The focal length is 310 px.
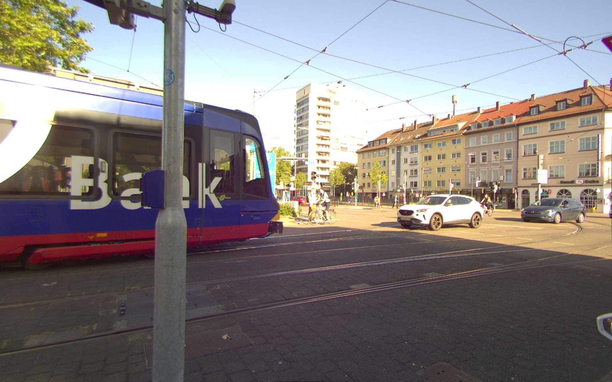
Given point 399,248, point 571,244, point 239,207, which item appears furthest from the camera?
point 571,244

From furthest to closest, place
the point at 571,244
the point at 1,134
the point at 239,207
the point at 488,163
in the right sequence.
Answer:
the point at 488,163
the point at 571,244
the point at 239,207
the point at 1,134

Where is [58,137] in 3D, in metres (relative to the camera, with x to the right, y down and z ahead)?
(-4.29, -0.91, 5.38)

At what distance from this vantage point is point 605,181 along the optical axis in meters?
44.7

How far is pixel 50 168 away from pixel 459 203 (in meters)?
14.2

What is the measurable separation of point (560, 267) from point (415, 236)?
168 inches

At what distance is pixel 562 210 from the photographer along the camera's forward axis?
18394 mm

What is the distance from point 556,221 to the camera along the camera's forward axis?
17.4 m

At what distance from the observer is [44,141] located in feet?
17.2

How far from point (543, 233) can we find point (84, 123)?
47.9ft

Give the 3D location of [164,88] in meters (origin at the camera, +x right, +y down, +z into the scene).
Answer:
(-0.71, -0.50, 1.55)

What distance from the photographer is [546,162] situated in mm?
50853

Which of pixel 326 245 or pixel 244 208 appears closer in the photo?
pixel 244 208

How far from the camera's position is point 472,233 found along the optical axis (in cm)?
1148

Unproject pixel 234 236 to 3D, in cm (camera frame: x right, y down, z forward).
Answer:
(-174, 99, 736)

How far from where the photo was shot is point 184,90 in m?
1.67

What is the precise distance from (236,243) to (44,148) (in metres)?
4.49

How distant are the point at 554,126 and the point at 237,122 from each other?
196 ft

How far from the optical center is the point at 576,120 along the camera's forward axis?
157ft

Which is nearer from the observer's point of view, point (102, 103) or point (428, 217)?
point (102, 103)

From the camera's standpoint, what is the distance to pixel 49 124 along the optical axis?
207 inches

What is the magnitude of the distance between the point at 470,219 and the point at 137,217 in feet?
45.2
